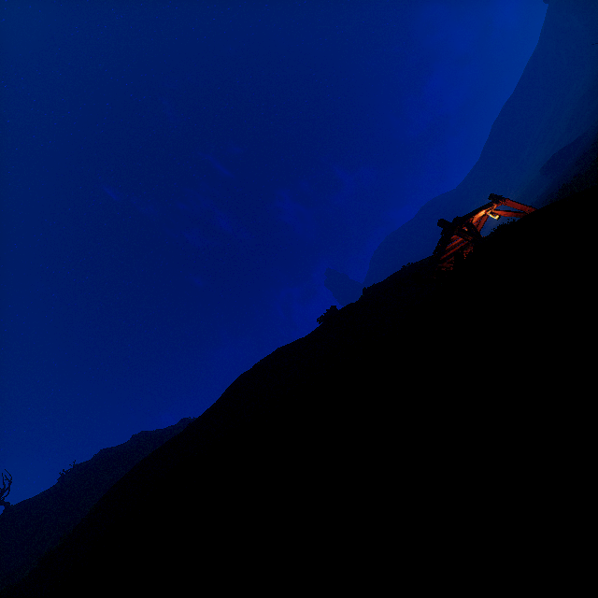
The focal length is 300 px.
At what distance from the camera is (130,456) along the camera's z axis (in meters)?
28.8

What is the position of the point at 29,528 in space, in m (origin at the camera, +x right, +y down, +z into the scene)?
(-20.26, 17.24, 22.47)

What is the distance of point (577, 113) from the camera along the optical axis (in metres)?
54.5

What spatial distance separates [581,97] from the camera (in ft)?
182

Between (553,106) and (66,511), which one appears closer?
(66,511)

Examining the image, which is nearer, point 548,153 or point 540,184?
point 540,184

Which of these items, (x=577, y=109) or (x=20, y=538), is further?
(x=577, y=109)

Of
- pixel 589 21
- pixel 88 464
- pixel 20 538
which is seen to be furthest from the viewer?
pixel 589 21

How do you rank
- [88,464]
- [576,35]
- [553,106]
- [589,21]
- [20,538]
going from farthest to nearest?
[553,106] > [576,35] > [589,21] > [88,464] > [20,538]

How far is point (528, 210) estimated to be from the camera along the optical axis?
12.5 metres

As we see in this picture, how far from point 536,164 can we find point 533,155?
48.4ft

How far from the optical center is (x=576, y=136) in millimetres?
50969

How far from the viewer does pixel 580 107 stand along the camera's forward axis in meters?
54.2

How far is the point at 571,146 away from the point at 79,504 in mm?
73223

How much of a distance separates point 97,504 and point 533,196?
228 feet

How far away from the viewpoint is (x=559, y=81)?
71.6 metres

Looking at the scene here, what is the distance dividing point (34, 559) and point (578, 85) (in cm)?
10458

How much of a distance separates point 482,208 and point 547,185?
2039 inches

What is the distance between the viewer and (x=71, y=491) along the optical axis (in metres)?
25.3

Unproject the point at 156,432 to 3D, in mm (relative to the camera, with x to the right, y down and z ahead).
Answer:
(-15741, 14709, 33031)

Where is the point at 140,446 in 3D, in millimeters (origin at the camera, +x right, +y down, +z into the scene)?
(-15982, 14850, 30172)

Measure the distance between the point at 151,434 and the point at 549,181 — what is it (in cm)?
6779

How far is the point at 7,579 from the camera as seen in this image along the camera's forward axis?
18.0m
